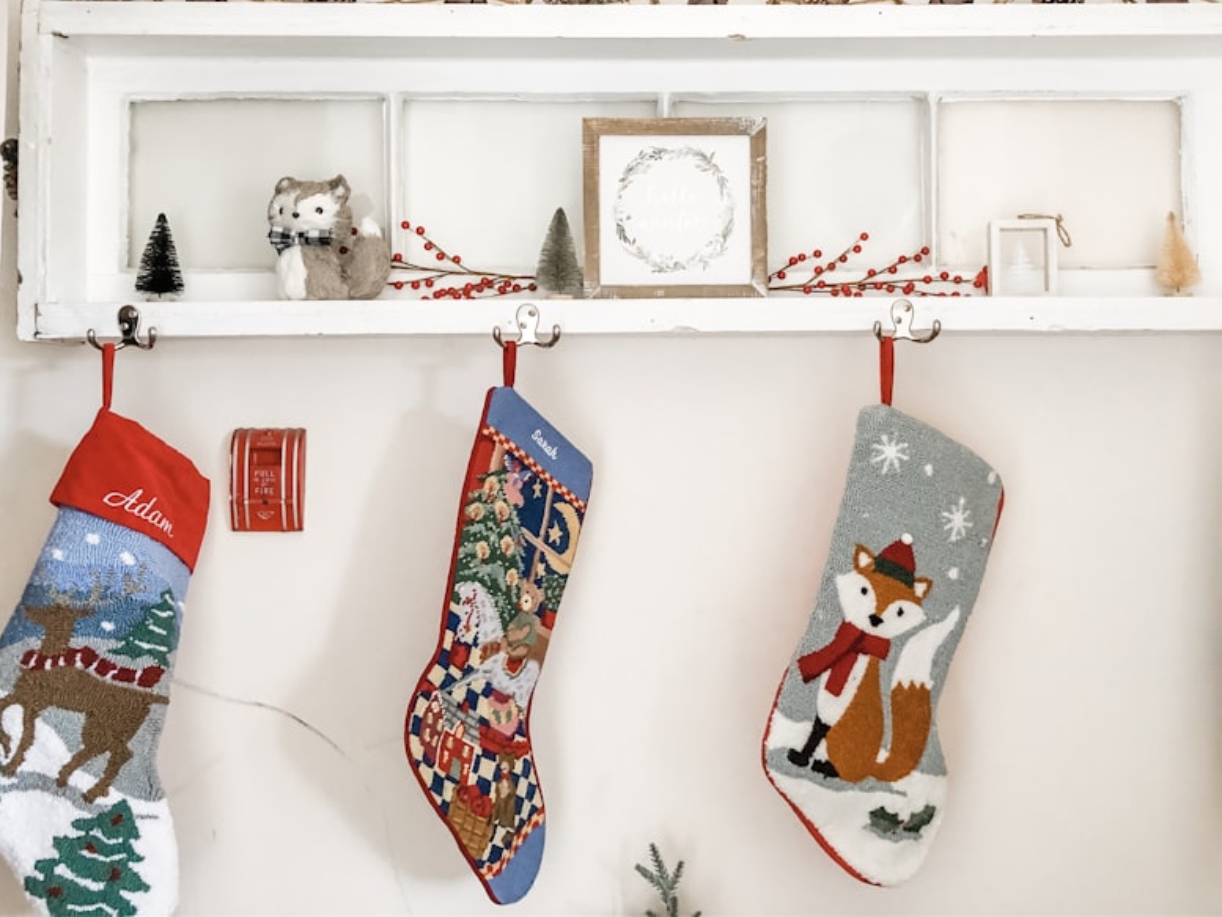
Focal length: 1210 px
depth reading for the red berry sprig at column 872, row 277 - 1.37 metres
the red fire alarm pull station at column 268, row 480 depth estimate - 1.35 metres
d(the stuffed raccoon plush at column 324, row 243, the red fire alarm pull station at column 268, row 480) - 0.28 metres
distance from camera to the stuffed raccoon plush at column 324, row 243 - 1.29 metres
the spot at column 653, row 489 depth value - 1.38 metres
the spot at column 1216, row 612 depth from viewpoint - 1.38 metres
